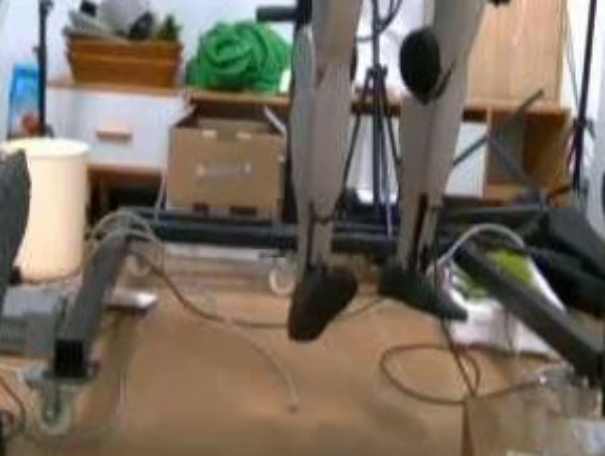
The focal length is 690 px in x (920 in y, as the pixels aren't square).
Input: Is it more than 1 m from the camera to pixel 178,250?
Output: yes
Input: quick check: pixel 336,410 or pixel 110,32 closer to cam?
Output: pixel 336,410
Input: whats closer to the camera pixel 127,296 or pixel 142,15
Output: pixel 127,296
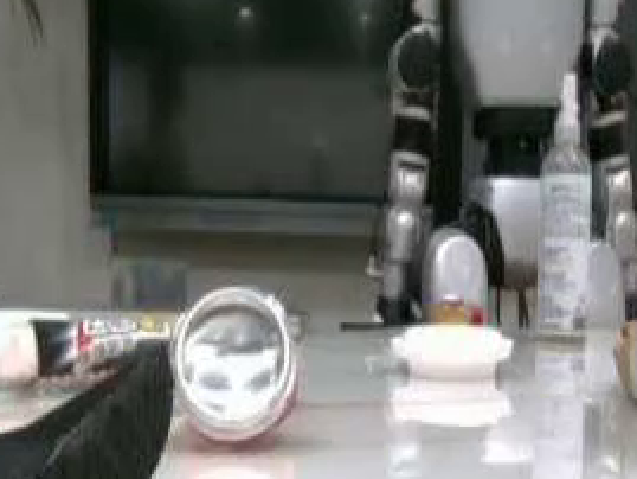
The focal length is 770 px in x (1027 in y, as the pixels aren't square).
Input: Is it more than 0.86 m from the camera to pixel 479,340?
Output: no
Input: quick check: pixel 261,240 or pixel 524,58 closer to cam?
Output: pixel 524,58
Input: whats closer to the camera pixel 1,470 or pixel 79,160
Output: pixel 1,470
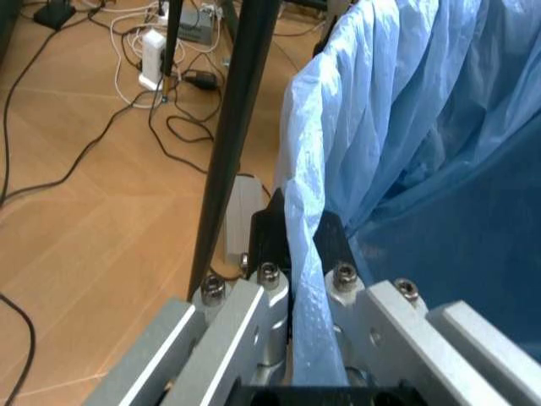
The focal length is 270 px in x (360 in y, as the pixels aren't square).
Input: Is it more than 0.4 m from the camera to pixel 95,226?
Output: yes
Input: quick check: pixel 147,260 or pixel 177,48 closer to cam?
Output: pixel 147,260
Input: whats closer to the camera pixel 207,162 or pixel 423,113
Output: pixel 423,113
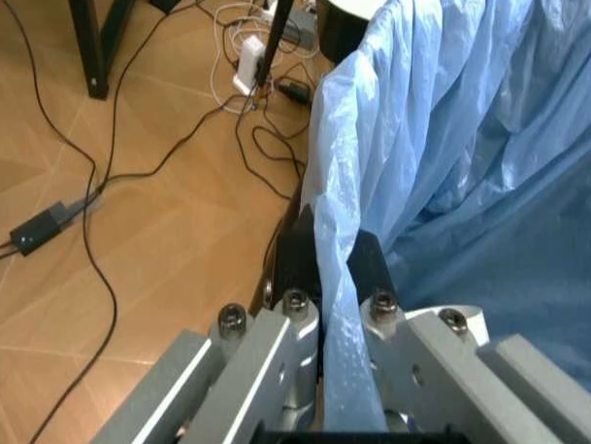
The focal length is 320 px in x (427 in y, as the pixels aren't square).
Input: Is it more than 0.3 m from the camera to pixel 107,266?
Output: yes
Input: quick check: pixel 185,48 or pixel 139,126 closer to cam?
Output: pixel 139,126
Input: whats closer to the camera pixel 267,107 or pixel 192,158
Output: pixel 192,158
